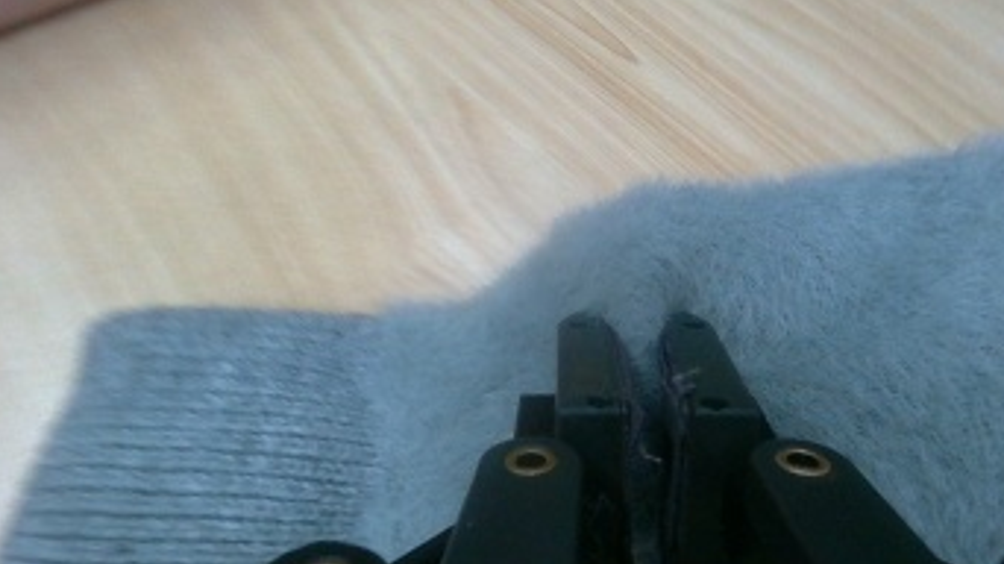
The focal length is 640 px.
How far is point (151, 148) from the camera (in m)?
0.189
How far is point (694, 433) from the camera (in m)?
0.078
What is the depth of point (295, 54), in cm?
21.2
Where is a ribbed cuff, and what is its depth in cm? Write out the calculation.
Pixel: (165, 483)
Endpoints: (24, 497), (362, 497)
Span in the image = 362 - 24 = 338 px
True span ≈ 6.5 cm
Depth = focal length × true span / span in the image = 640 × 6.5 / 338 = 12.3 cm
